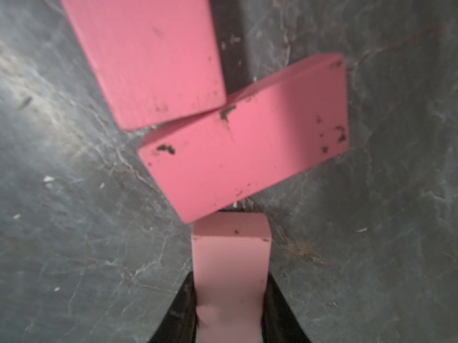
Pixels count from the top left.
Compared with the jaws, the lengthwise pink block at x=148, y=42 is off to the left.
